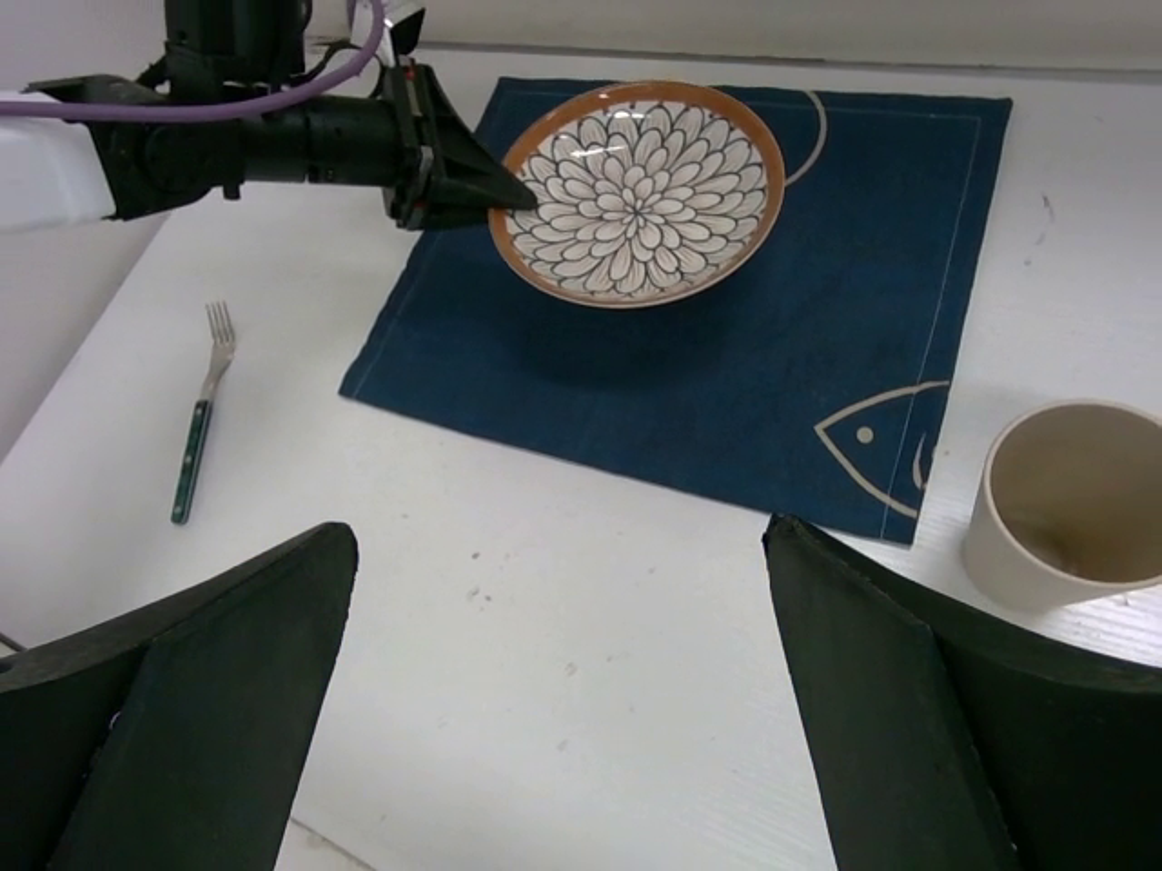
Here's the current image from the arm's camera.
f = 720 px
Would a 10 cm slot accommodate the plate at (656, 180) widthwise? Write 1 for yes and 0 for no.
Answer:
0
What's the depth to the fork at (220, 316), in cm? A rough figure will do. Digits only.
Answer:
69
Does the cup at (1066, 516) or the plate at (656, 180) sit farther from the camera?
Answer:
plate
